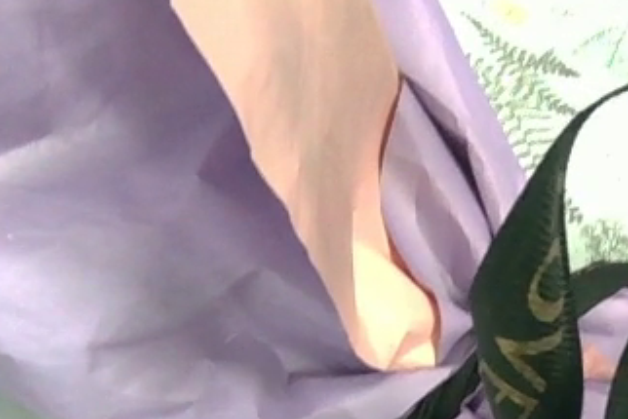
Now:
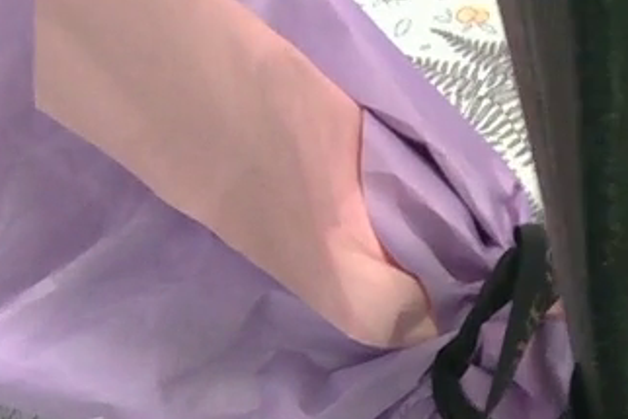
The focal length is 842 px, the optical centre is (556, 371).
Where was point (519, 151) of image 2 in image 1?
[523, 171]
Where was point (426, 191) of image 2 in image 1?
[453, 198]
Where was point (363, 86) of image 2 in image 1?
[411, 53]
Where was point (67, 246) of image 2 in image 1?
[0, 136]
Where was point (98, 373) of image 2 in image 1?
[7, 313]
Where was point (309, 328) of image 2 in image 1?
[290, 321]
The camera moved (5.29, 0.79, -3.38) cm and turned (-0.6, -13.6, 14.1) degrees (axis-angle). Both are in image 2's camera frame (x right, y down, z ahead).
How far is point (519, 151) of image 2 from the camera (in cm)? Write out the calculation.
Same point in image 1: (523, 171)
Lens distortion: small
With the camera's turn undone = (523, 171) rotated by (0.6, 13.6, -14.1) degrees = (673, 149)
Parallax in x = 673 - 519 = 154 px
Pixels from centre = 673 - 556 = 117 px
Depth = (focal length * move right - pixels from centre * move ahead) / parallax = (842 * 5.29 - 117 * (-3.38)) / 154 = (4454.18 - (-395.46)) / 154 = 4849.64 / 154 = 31.5 cm
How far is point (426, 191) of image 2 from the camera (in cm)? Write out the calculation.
Same point in image 1: (453, 198)
Lens distortion: small
With the camera's turn undone = (453, 198) rotated by (0.6, 13.6, -14.1) degrees = (612, 196)
Parallax in x = 612 - 426 = 186 px
Pixels from centre = 612 - 556 = 56 px
Depth = (focal length * move right - pixels from centre * move ahead) / parallax = (842 * 5.29 - 56 * (-3.38)) / 186 = (4454.18 - (-189.28)) / 186 = 4643.46 / 186 = 25.0 cm
